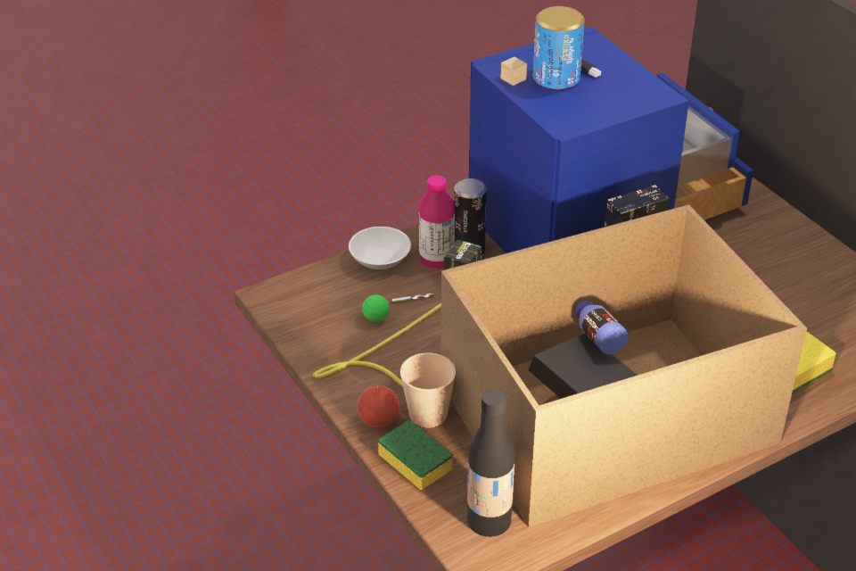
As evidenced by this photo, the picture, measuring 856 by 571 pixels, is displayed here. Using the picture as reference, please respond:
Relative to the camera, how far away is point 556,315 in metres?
2.04

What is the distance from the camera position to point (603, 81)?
2.13 m

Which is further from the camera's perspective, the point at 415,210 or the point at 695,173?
the point at 415,210

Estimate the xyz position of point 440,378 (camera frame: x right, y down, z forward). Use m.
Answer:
(0.018, 0.136, 1.984)

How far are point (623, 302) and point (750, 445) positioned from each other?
30.0 centimetres

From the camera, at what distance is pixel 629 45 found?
426.3 centimetres

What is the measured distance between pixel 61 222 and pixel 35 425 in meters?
0.74

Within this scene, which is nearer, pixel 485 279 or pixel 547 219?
pixel 485 279

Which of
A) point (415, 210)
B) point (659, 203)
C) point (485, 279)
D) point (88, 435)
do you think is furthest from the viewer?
point (415, 210)

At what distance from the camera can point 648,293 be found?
209.1 centimetres

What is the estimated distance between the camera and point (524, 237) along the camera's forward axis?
220.3 cm

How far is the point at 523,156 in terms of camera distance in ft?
6.95

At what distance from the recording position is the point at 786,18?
2239 mm

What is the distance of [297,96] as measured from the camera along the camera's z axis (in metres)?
4.04

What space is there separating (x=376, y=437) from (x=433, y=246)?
15.67 inches

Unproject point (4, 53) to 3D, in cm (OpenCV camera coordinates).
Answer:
(-131.9, -72.4, 424.1)

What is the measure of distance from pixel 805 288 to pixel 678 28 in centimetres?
229.6
